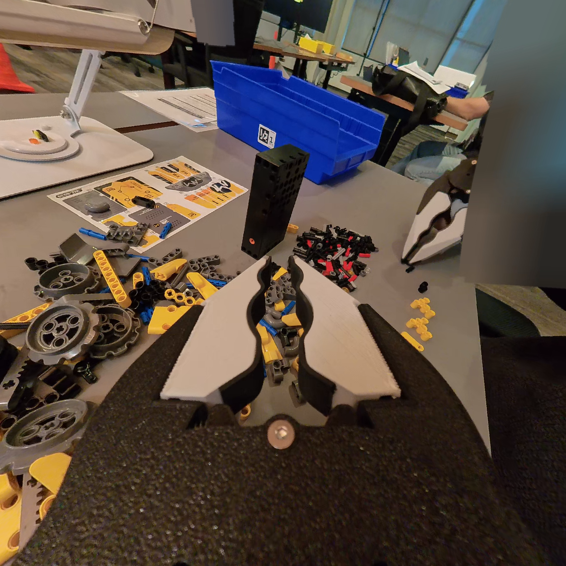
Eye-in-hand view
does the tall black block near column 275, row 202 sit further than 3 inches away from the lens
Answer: Yes.
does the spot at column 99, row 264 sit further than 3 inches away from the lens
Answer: Yes.
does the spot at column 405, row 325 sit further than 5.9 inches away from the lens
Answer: Yes.
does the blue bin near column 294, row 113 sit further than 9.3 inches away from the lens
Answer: Yes.
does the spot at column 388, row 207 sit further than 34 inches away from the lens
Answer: No.
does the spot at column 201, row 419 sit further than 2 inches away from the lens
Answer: Yes.
